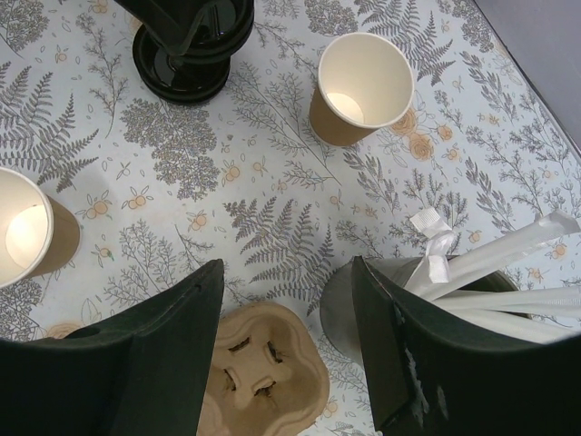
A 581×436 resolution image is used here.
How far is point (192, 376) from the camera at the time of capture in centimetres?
10.5

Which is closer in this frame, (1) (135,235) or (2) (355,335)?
(2) (355,335)

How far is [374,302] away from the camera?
0.11 m

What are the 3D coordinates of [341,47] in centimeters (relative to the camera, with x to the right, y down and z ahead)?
(4.6, -15.6, 31.8)

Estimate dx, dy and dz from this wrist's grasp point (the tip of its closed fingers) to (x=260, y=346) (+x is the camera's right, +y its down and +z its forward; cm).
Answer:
(-2.6, 9.3, 17.3)

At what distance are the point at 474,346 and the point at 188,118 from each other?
355mm

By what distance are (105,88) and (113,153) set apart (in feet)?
0.22

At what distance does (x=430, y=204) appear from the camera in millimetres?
402

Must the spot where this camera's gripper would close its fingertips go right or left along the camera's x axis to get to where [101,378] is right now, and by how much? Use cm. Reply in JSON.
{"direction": "left", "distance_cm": 2.8}

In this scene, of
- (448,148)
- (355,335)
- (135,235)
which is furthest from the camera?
(448,148)

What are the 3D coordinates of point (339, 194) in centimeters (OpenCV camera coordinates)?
(5.3, -2.9, 38.4)

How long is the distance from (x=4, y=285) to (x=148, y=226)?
127 mm

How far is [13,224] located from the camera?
32.1cm

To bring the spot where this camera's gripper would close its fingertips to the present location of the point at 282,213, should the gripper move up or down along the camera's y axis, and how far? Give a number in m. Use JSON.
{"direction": "up", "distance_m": 0.028}

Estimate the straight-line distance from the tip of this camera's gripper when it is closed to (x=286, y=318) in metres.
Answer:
0.15

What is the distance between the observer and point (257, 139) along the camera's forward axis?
1.231 ft

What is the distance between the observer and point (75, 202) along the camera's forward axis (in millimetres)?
335

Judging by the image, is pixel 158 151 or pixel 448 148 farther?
pixel 448 148

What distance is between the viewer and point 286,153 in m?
0.38

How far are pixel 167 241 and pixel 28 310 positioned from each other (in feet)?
0.44

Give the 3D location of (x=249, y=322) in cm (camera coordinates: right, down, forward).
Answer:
(-3.3, 7.9, 28.3)

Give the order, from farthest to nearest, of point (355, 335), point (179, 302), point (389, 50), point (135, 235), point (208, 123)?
1. point (208, 123)
2. point (135, 235)
3. point (389, 50)
4. point (355, 335)
5. point (179, 302)

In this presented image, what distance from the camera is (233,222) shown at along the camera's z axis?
36.0 centimetres

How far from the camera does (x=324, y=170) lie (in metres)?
0.39

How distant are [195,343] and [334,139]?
0.955ft

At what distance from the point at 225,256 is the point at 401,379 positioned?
0.28 meters

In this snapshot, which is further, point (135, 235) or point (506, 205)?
point (506, 205)
